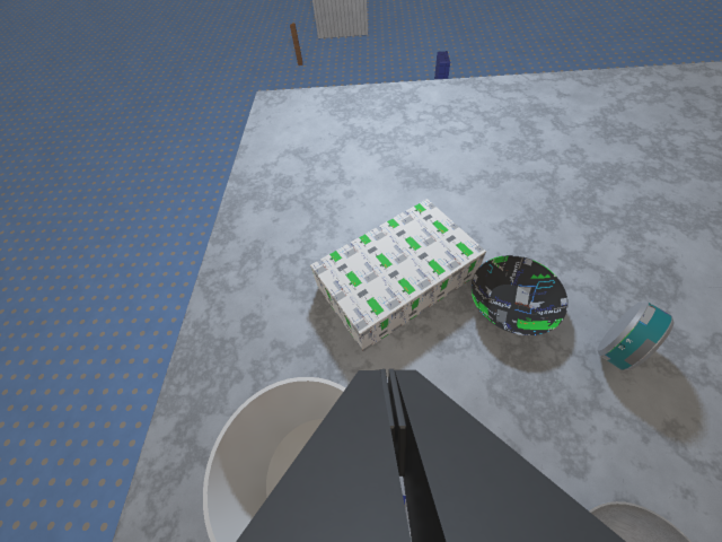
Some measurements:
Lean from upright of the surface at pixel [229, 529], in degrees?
4

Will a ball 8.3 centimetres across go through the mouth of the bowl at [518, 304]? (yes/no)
Yes

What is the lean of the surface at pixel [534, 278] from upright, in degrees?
42

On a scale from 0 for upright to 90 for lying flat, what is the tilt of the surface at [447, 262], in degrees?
90

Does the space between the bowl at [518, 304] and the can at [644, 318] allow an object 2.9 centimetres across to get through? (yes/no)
Yes

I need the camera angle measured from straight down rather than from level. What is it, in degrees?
33

